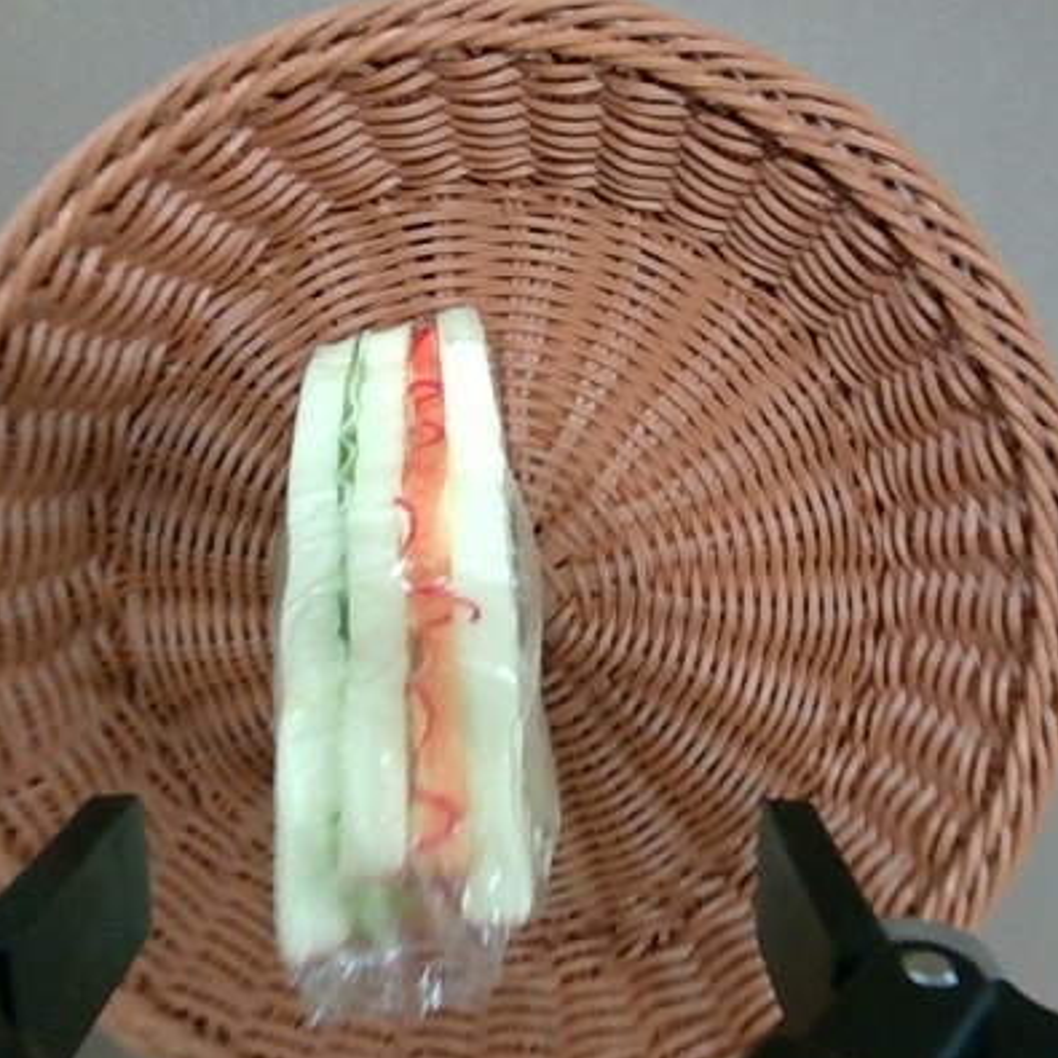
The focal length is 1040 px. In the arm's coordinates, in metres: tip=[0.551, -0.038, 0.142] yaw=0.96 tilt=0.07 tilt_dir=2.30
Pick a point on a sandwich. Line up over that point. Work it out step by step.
Sandwich: pixel (403, 660)
Going straight down, the gripper lands at: (469, 743)
Gap right in the picture ≈ -0.014 m
Gap up in the picture ≈ 0.013 m
Picture right, in the arm's axes = (cos(yaw), sin(yaw)) = (cos(0.96), sin(0.96)) = (0.574, 0.819)
Picture up, in the arm's axes = (-sin(yaw), cos(yaw)) = (-0.819, 0.574)
Move = gap right × picture right + gap up × picture up = -0.014 × (0.574, 0.819) + 0.013 × (-0.819, 0.574) = (-0.019, -0.004) m
New position = tip + move = (0.551, -0.038) + (-0.019, -0.004) = (0.532, -0.042) m
Length of the move = √((-0.019)² + (-0.004)²) = 0.019 m
Lined up to begin with (within 0.02 m)? 0.019 < 0.02, so yes
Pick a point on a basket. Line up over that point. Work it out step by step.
Basket: pixel (799, 467)
Going straight down, the gripper lands at: (469, 743)
Gap right in the picture ≈ 0.088 m
Gap up in the picture ≈ 0.043 m
Picture right, in the arm's axes = (cos(yaw), sin(yaw)) = (cos(0.96), sin(0.96)) = (0.574, 0.819)
Picture up, in the arm's axes = (-sin(yaw), cos(yaw)) = (-0.819, 0.574)
Move = gap right × picture right + gap up × picture up = 0.088 × (0.574, 0.819) + 0.043 × (-0.819, 0.574) = (0.015, 0.097) m
New position = tip + move = (0.551, -0.038) + (0.015, 0.097) = (0.566, 0.059) m
Length of the move = √(0.015² + 0.097²) = 0.098 m
Lined up to begin with (within 0.02 m)? 0.098 ≥ 0.02, so no
